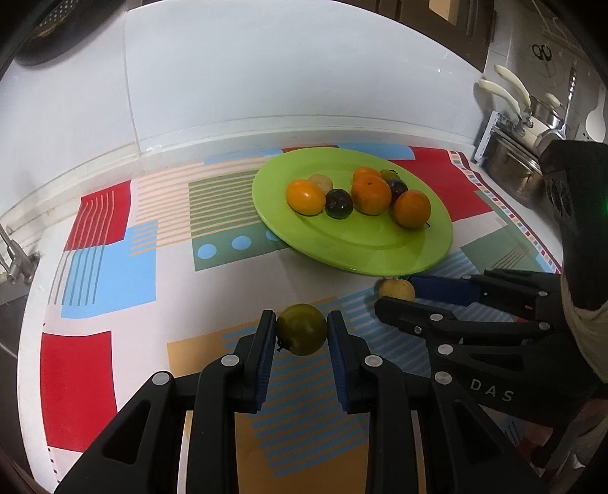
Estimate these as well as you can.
Prompt: What depth does the camera see the patterned cloth @ [113, 266] at? In m, please. Format: JSON
Response: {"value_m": 0.166}

Prompt: which one closer to camera, the tan fruit @ [321, 182] or the green plate @ [380, 258]? Format: JSON
Response: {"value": "green plate"}

Prompt: How much extra depth does the tan-yellow fruit @ [397, 288] have over the green fruit @ [301, 328]? In m, please. Format: JSON
Response: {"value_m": 0.041}

Prompt: Can you tell how far the surface at [371, 212] is from the camera? In m, please. Format: JSON
Response: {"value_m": 0.222}

